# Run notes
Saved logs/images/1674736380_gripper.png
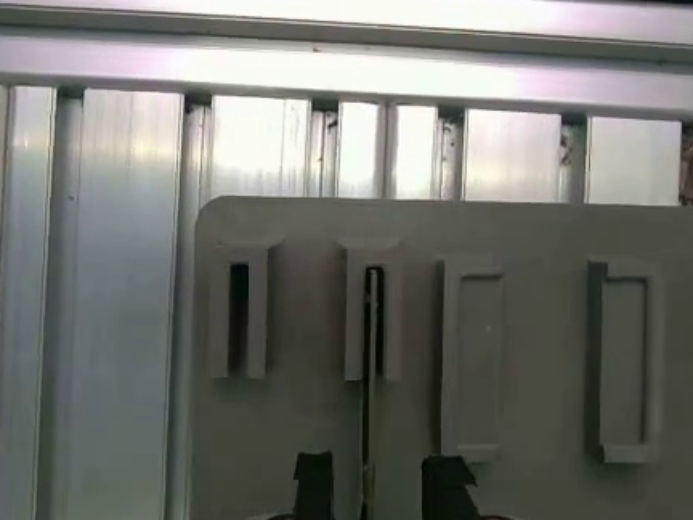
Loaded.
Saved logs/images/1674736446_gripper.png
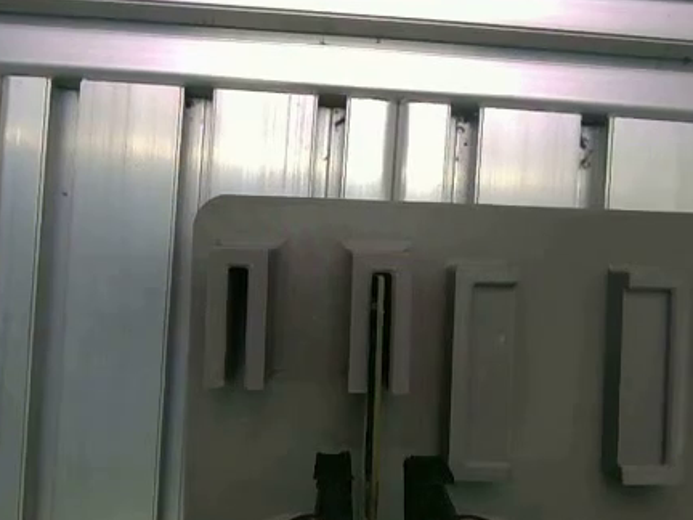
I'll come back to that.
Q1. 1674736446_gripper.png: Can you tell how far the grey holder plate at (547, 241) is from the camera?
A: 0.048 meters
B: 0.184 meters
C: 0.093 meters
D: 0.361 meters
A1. B

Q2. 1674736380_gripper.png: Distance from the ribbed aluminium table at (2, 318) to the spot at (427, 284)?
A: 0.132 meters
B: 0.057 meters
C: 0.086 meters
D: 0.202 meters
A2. A

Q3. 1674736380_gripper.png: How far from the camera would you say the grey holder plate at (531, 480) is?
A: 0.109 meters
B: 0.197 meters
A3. B

